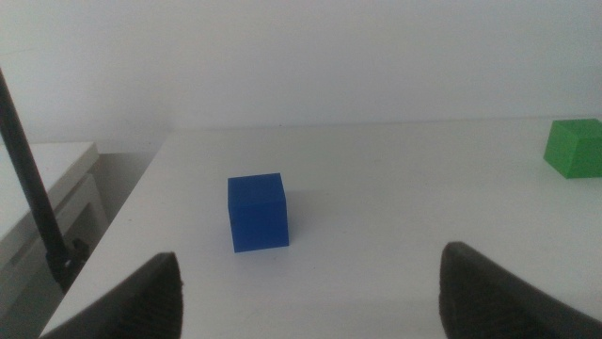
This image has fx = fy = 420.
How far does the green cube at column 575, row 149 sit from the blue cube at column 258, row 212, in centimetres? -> 34.6 cm
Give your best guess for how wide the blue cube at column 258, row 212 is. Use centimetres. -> 4.8 cm
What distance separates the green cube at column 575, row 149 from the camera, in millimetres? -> 455 mm
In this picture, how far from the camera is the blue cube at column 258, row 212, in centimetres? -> 36.1 cm
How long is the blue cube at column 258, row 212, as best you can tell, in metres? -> 0.067 m
